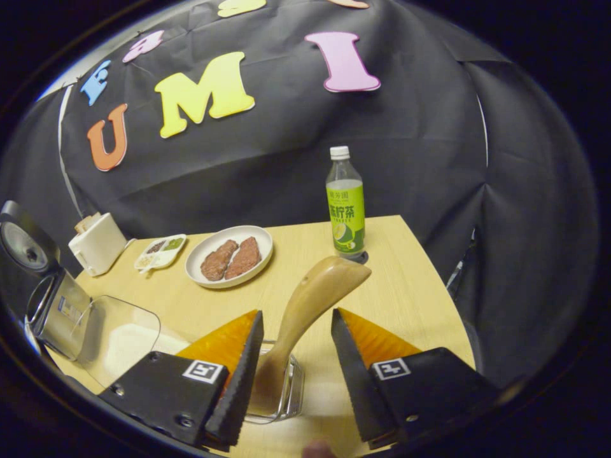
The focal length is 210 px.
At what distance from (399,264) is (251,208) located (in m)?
0.485

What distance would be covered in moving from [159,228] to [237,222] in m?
0.364

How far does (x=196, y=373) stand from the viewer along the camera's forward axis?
0.174ft

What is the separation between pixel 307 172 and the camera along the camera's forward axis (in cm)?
57.4

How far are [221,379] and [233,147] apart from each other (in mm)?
626

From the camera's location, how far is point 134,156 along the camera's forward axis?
523 millimetres

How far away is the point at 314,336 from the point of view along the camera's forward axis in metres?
0.238

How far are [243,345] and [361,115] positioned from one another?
0.611m

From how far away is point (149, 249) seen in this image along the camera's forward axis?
510 mm

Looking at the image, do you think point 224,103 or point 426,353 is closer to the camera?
point 426,353

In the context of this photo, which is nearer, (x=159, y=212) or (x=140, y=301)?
(x=140, y=301)

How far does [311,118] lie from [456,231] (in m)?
0.645

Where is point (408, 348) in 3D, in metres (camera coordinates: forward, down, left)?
(0.080, 0.072, -0.057)

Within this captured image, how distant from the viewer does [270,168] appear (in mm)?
571

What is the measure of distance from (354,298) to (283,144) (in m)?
0.483

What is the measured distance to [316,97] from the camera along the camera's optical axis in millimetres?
455

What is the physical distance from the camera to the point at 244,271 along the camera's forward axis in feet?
1.182

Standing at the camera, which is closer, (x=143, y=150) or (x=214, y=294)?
(x=214, y=294)

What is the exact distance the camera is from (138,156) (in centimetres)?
52.6

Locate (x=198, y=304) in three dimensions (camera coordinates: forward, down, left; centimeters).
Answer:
(31.6, 15.9, 19.7)

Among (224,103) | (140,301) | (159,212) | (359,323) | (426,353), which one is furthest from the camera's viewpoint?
(159,212)

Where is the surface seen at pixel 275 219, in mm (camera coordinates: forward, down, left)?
(657, -36, 98)

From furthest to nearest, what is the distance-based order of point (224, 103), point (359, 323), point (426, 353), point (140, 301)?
point (224, 103), point (140, 301), point (359, 323), point (426, 353)
